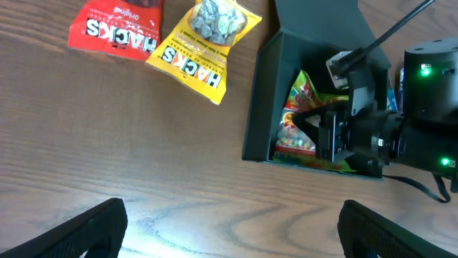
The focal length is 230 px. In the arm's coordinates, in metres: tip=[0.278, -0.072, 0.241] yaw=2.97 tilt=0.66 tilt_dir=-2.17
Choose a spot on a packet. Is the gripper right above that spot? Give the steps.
Packet: at (115, 28)
Going straight down, the gripper lands at: (174, 174)
Gap right in the image ≈ -0.088 m
Gap up in the image ≈ 0.192 m
Image right, in the arm's axes = (cos(yaw), sin(yaw)) = (cos(2.97), sin(2.97)) = (-0.985, 0.171)
Image up, in the arm's axes = (-sin(yaw), cos(yaw)) = (-0.171, -0.985)
Move = gap right * image right + gap up * image up = -0.088 * (-0.985, 0.171) + 0.192 * (-0.171, -0.985) = (0.054, -0.204) m
Target = tip + move = (0.278, -0.072) + (0.054, -0.204) = (0.332, -0.276) m
Distance to move = sqrt(0.054^2 + (-0.204)^2) = 0.211 m
Lined up (within 0.02 m)? 0.211 >= 0.02, so no
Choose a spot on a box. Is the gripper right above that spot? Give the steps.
Box: at (325, 29)
Going straight down, the gripper lands at: (174, 174)
Gap right in the image ≈ 0.210 m
Gap up in the image ≈ 0.224 m
Image right, in the arm's axes = (cos(yaw), sin(yaw)) = (cos(2.97), sin(2.97)) = (-0.985, 0.171)
Image up, in the arm's axes = (-sin(yaw), cos(yaw)) = (-0.171, -0.985)
Move = gap right * image right + gap up * image up = 0.210 * (-0.985, 0.171) + 0.224 * (-0.171, -0.985) = (-0.245, -0.185) m
Target = tip + move = (0.278, -0.072) + (-0.245, -0.185) = (0.033, -0.257) m
Distance to move = sqrt((-0.245)^2 + (-0.185)^2) = 0.307 m
Lined up (within 0.02 m)? 0.307 >= 0.02, so no
